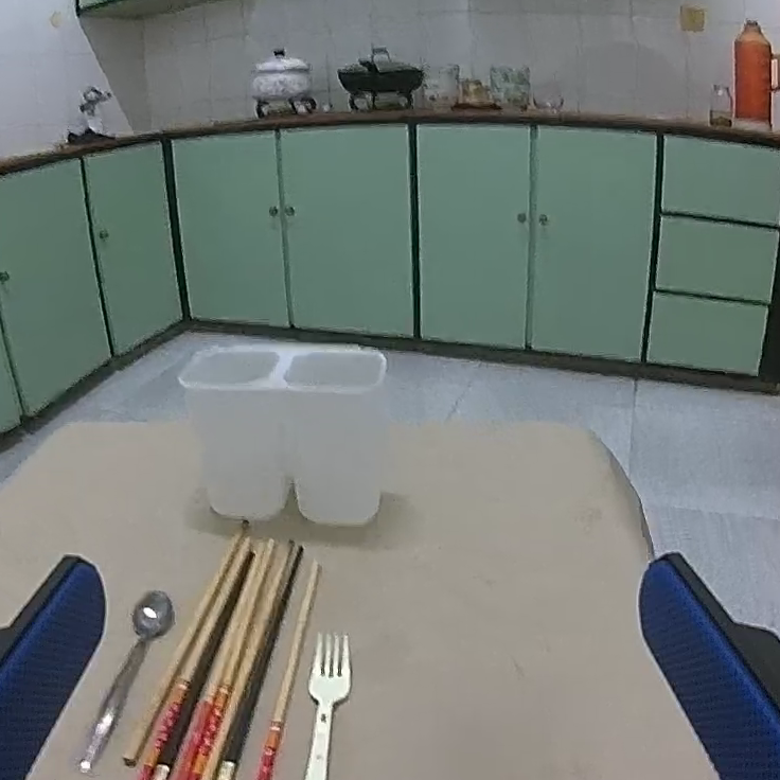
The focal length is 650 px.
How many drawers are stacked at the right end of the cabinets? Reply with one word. Three
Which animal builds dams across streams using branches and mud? Beavers build dams across streams using branches and mud.
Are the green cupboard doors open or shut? They are shut.
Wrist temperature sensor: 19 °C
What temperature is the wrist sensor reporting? The wrist sensor is reporting 19 °C.
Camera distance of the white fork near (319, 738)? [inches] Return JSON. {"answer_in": 12.7}
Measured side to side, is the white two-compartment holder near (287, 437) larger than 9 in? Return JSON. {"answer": false}
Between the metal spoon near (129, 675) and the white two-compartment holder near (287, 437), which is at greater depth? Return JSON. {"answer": "white two-compartment holder"}
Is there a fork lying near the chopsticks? Yes, a pale fork is lying just to the right of the chopsticks.
